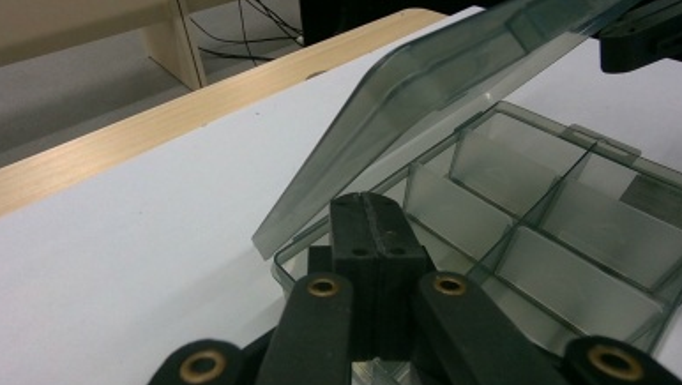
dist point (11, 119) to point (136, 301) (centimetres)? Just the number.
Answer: 189.9
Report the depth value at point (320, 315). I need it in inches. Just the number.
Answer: 2.4
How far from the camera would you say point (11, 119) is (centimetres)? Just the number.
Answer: 156.3
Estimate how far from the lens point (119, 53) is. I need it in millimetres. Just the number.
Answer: 2005
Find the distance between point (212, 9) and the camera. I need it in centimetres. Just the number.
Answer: 228.1
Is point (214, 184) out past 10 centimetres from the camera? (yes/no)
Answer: yes
